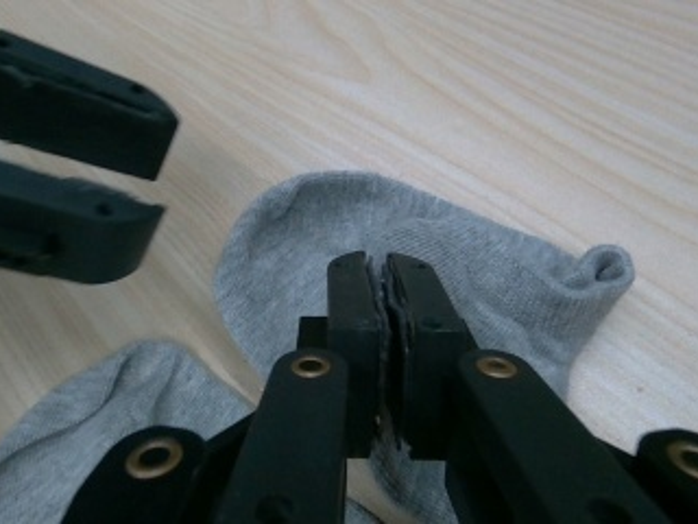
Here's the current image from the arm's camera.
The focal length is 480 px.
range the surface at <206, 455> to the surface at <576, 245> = 124 mm
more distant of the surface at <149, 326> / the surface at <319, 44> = the surface at <319, 44>
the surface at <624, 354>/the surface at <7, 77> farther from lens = the surface at <624, 354>
